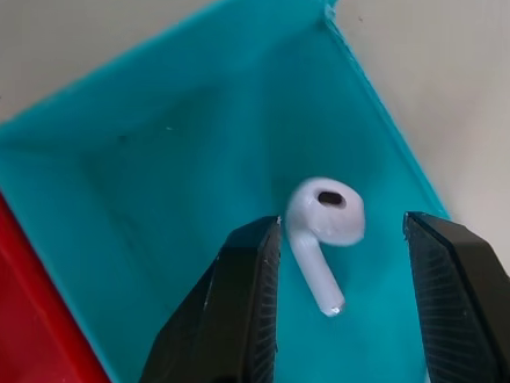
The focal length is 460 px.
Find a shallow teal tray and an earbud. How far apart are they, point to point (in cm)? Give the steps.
Shallow teal tray: at (186, 139), depth: about 11.4 cm
Earbud: at (325, 214), depth: about 10.4 cm
Difference in the image plane: about 3.9 cm
Depth difference = 11.4 - 10.4 = 1.0 cm
Total distance = sqrt(difference in the image plane^2 + depth difference^2) = sqrt(3.9^2 + 1.0^2) = 4.0 cm
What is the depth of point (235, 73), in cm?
11.5
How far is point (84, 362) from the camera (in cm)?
8.2
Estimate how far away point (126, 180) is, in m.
0.114
